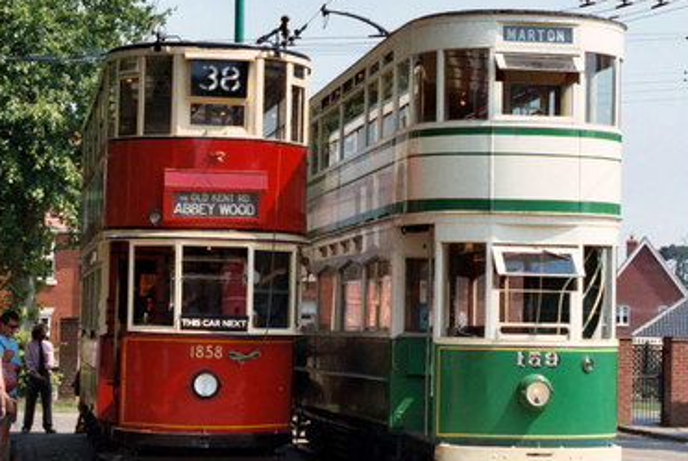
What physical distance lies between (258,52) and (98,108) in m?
2.86

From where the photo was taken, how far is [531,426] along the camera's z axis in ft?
52.7

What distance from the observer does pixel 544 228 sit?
53.4 ft

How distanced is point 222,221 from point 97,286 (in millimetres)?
2470

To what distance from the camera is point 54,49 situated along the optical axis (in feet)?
130

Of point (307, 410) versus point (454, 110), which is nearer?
point (454, 110)

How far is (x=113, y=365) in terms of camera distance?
1701 cm

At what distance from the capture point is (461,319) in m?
16.4

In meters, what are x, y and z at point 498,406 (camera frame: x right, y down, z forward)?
(1.50, 1.71, 16.04)

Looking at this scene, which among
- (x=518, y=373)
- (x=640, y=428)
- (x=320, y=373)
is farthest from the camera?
(x=640, y=428)

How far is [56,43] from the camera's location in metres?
40.0

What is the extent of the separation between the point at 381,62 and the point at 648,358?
23.3 m

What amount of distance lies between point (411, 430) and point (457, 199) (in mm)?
2410

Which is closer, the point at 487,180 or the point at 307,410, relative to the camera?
the point at 487,180

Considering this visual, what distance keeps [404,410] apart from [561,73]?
12.3 feet

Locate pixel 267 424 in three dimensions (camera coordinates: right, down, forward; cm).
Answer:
(-79, 199, 1686)

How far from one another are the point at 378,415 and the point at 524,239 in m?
2.60

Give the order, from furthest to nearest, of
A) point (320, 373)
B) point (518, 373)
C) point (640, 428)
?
point (640, 428) → point (320, 373) → point (518, 373)

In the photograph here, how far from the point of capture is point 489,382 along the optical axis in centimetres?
1607

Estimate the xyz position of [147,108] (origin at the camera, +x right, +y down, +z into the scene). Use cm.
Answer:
(-207, -128, 1727)

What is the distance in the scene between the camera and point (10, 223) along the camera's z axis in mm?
41155

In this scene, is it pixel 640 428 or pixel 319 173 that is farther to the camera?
pixel 640 428

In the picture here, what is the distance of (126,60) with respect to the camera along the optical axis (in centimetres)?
1753
